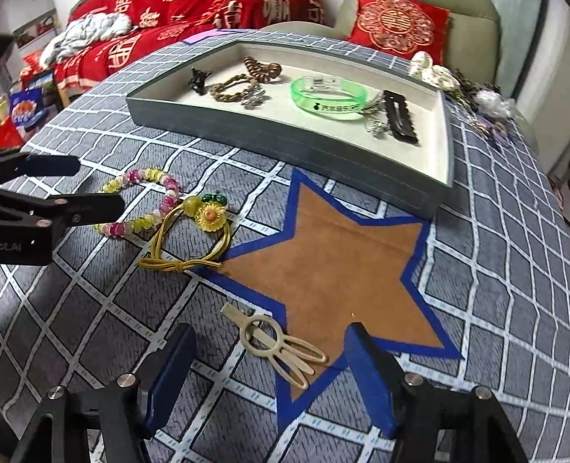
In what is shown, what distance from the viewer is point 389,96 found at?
0.245 meters

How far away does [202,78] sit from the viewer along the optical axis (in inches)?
9.94

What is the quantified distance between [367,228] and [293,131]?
0.255ft

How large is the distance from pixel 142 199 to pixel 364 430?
7.74 inches

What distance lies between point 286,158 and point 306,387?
14.9cm

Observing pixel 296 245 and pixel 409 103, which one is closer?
pixel 296 245

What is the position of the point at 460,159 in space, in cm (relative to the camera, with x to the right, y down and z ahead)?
(17.9, -7.8, 21.9)

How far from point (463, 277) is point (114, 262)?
0.224m

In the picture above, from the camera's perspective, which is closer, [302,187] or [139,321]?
[139,321]

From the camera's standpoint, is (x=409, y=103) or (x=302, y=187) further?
(x=409, y=103)

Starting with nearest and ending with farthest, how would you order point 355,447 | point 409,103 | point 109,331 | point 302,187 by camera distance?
point 355,447
point 109,331
point 302,187
point 409,103

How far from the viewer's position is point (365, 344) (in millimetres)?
89

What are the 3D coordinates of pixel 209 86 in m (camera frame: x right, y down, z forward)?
(-0.085, -0.174, 0.267)

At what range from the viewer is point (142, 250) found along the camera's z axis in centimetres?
14.2

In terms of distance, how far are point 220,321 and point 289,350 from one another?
0.122 ft

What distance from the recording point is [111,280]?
0.426 feet

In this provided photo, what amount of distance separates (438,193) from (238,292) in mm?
134

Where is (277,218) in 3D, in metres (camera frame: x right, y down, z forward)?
(-0.005, -0.008, 0.159)

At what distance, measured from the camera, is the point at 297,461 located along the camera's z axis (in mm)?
84

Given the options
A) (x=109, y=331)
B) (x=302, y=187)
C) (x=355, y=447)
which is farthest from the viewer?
(x=302, y=187)

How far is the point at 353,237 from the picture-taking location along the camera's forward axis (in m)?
0.154

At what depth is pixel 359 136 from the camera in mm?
215

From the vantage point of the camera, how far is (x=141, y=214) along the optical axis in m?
0.158
